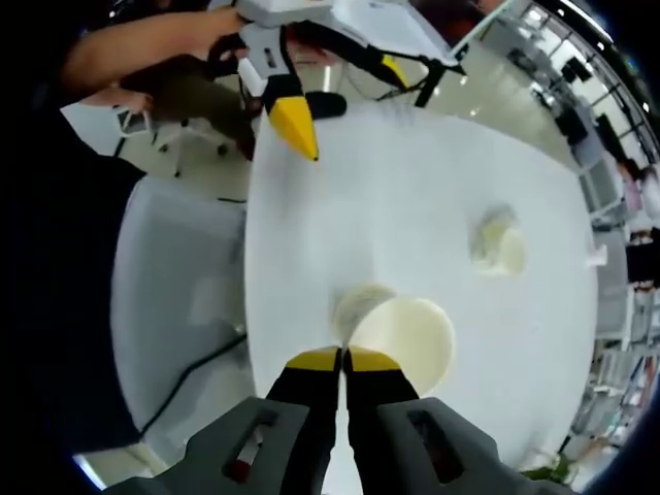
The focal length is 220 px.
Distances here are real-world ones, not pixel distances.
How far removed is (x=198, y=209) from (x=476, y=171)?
0.49 meters

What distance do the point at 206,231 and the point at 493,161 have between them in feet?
1.86

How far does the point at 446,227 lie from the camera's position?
329mm

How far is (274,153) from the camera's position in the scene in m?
0.32

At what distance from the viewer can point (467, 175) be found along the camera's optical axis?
0.36 meters

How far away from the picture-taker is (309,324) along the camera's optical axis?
0.28 meters

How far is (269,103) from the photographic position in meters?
0.11

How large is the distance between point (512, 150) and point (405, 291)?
0.49m

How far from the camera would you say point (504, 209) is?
35.5 cm

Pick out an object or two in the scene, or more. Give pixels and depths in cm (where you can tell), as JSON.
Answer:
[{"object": "held cup", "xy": [404, 335], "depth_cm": 10.5}, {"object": "standing cup", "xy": [358, 306]}]

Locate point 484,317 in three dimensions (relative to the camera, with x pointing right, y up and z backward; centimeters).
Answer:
(25.1, -11.6, -31.0)

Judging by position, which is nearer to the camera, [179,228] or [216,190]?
[179,228]

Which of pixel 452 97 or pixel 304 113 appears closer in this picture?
pixel 304 113

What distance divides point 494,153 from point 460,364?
0.46 metres

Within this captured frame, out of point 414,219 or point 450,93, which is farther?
point 450,93

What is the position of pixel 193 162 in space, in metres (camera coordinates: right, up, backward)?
(-0.946, 0.568, -1.082)

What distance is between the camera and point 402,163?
34.2 centimetres

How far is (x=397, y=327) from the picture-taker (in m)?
0.11
